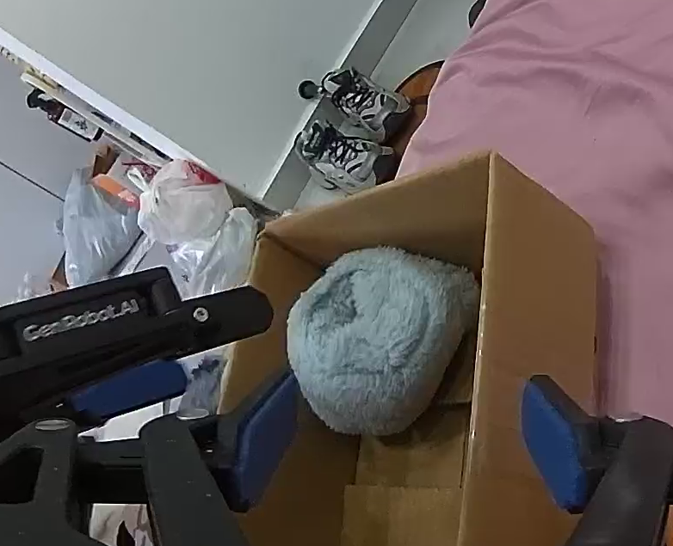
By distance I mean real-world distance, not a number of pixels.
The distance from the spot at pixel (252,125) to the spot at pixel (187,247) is 0.30 m.
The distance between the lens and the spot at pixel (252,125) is 1.35 m.
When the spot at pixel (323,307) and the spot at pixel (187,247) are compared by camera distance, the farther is the spot at pixel (187,247).
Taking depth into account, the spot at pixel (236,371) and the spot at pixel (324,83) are 1.07 m apart.
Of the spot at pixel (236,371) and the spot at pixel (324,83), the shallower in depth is the spot at pixel (236,371).
